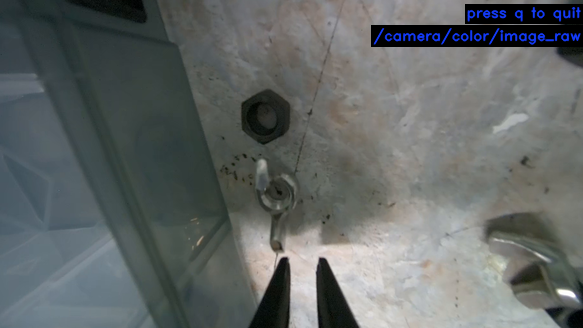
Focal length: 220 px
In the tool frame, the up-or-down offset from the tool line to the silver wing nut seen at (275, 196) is 2.0 centimetres up.
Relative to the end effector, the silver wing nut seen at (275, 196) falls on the left.
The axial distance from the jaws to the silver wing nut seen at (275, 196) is 2.1 centimetres.
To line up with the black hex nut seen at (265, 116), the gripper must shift left.
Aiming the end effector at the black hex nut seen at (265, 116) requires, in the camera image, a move up.
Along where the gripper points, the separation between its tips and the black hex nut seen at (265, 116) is 2.3 centimetres.
